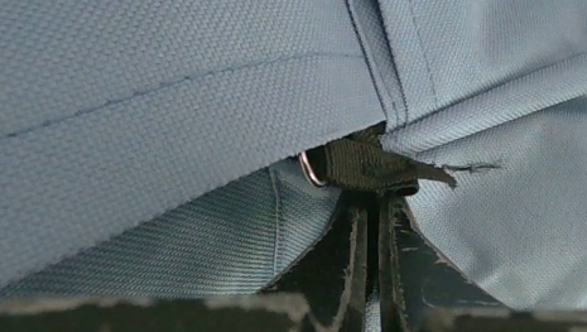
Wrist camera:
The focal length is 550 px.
From where this photo was taken, how far away is pixel x=173, y=38?
Answer: 9.1 centimeters.
Which lies at a shorter distance from the camera: pixel x=518, y=213 or pixel x=174, y=172?
Answer: Pixel x=174, y=172.
Guess how far pixel x=27, y=51 is from the lens.
Answer: 8.1 centimeters.
What's the camera's distance to pixel x=91, y=70?
Answer: 8.5 centimeters.
